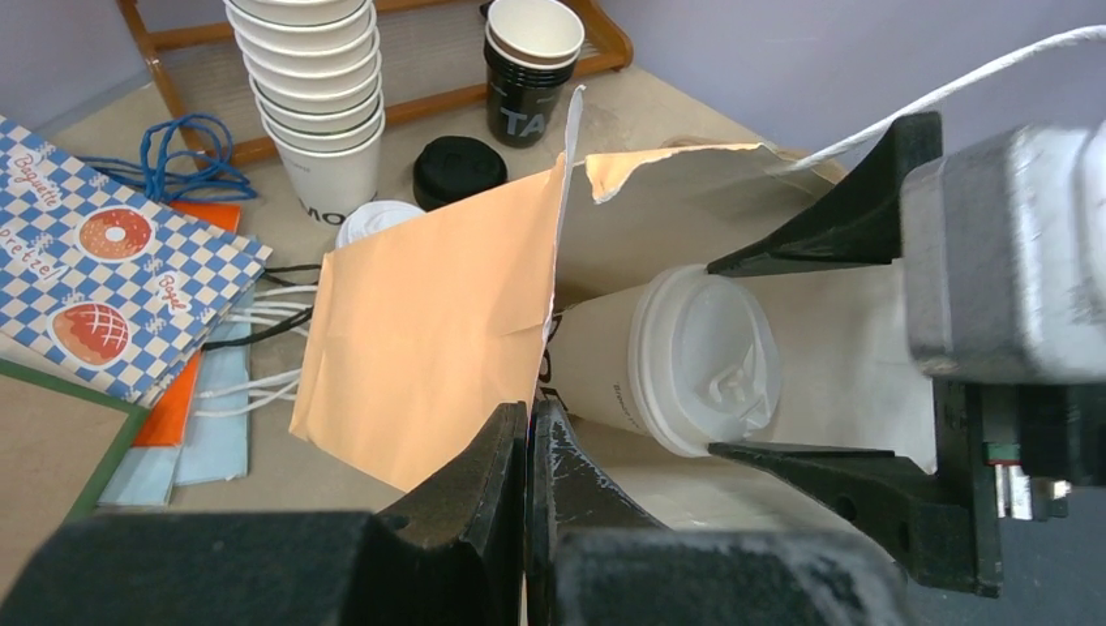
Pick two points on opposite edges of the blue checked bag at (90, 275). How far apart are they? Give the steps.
Actual size ≈ 13.8 cm
Endpoints: (48, 360), (132, 191)
Size in the image = √((132 - 48)² + (360 - 191)²) = 189 px
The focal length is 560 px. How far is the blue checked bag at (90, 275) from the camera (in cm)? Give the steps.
Distance from the camera = focal length × actual size / size in the image = 560 × 13.8 / 189 = 40.9 cm
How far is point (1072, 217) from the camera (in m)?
0.083
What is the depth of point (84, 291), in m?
0.391
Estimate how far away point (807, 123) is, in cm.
71.0
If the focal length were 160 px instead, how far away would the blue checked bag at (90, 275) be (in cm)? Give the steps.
Distance from the camera = focal length × actual size / size in the image = 160 × 13.8 / 189 = 11.7 cm
